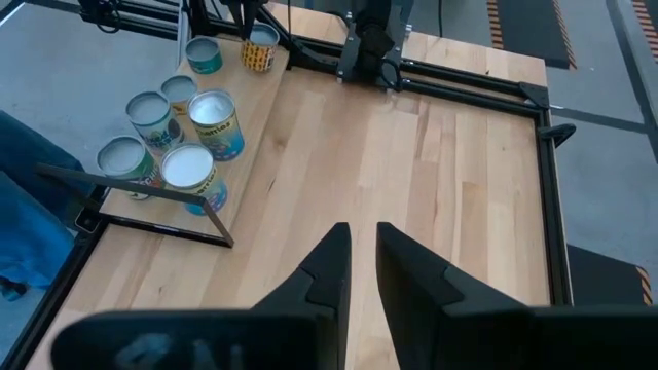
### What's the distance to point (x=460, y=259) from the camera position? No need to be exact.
It's 0.54m away.

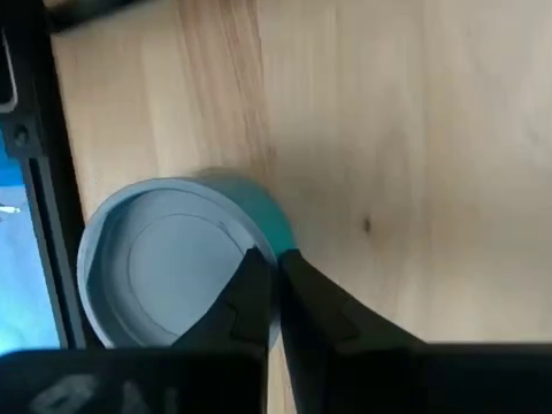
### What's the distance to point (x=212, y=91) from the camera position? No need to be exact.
It's 0.12m away.

